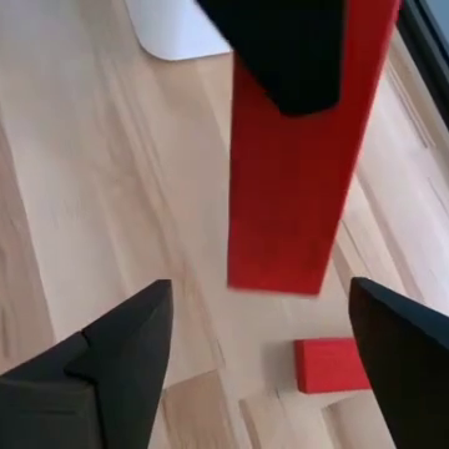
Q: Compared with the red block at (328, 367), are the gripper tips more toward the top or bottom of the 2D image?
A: top
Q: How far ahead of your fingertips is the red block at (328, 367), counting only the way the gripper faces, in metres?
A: 0.099
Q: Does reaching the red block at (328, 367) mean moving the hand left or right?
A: right
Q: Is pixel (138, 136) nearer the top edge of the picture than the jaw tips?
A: yes
